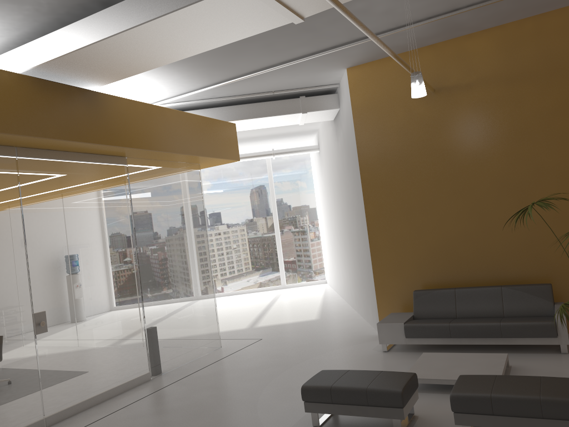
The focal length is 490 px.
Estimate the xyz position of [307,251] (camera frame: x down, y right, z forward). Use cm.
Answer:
(126, 74, 1628)

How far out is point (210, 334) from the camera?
8.49 metres

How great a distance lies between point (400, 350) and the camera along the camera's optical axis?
7.10 metres

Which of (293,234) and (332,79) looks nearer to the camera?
(332,79)

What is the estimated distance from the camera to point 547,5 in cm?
668

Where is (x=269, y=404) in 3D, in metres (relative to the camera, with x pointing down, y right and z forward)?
(2.15, -0.17, 5.55)

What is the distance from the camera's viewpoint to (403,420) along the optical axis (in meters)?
4.65

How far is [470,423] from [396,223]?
427 centimetres

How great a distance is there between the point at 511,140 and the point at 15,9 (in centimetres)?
649

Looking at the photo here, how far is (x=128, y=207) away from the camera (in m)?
7.22

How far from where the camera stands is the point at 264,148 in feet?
50.0

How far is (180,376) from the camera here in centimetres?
715

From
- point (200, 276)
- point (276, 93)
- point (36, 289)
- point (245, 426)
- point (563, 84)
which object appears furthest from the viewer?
point (276, 93)

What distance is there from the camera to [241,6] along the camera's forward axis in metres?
4.53

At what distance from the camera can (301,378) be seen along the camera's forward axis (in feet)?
20.8

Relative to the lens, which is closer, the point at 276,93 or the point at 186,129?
the point at 186,129

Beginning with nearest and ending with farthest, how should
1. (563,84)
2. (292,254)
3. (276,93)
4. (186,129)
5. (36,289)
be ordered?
(36,289) → (563,84) → (186,129) → (276,93) → (292,254)

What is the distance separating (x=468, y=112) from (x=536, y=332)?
3293mm

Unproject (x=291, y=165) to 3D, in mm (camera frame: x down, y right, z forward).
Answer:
(-1596, 231, 16359)

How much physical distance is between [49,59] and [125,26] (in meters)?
1.15

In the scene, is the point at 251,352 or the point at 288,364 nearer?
the point at 288,364

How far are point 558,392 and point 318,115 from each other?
702 centimetres

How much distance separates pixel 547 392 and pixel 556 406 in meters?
0.15
